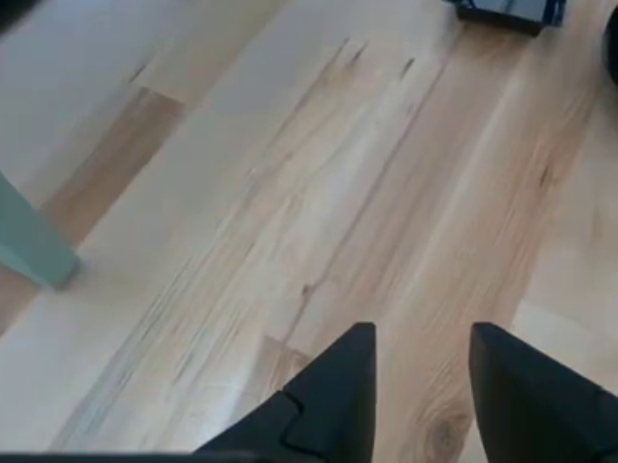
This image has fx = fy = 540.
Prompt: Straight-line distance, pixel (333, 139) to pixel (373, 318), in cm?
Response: 9.1

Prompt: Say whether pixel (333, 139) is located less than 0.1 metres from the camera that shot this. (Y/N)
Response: N.

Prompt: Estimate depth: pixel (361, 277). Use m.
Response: 0.216

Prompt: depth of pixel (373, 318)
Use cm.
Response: 20.7

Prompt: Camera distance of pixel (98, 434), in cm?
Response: 19.5

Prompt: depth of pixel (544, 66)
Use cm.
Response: 26.6

